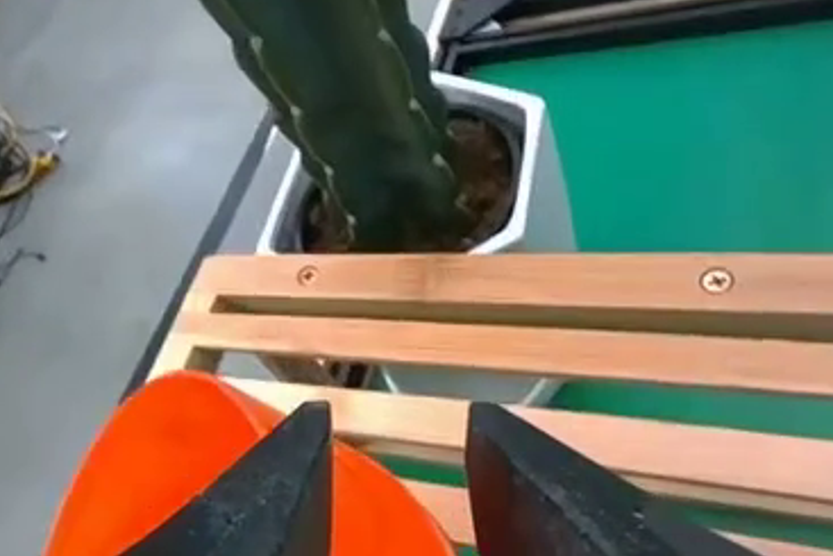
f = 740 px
Euclidean distance, fingertips → the potted cactus seen at <327, 73> in inches? Answer: 7.2 in
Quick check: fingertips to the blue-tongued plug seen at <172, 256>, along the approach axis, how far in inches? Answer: not in this picture
